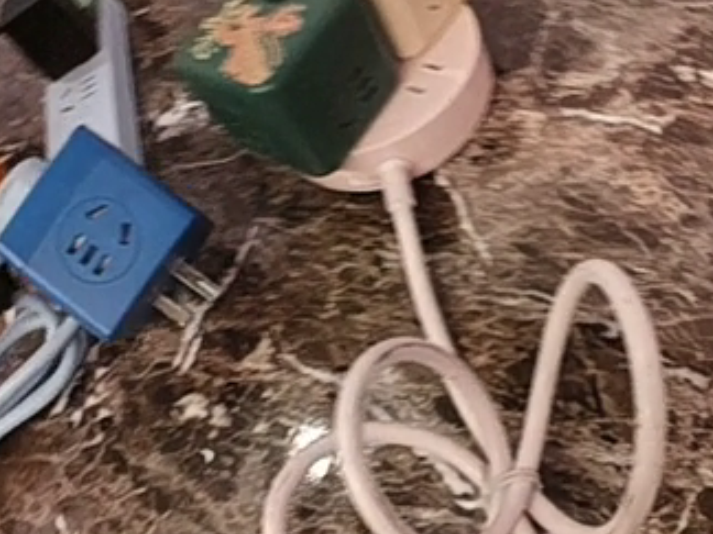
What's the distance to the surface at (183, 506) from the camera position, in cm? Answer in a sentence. The camera sees the surface at (183, 506) at a depth of 28.3 cm.
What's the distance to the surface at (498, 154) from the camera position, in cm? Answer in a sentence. The camera sees the surface at (498, 154) at a depth of 30.2 cm.
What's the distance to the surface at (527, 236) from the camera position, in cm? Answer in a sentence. The camera sees the surface at (527, 236) at a depth of 28.1 cm.
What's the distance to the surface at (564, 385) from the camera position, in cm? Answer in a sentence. The camera sees the surface at (564, 385) at a depth of 25.1 cm.
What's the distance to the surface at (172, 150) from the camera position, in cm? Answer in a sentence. The camera sees the surface at (172, 150) at a depth of 37.3 cm.
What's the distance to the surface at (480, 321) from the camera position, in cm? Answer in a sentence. The camera sees the surface at (480, 321) at a depth of 27.2 cm.
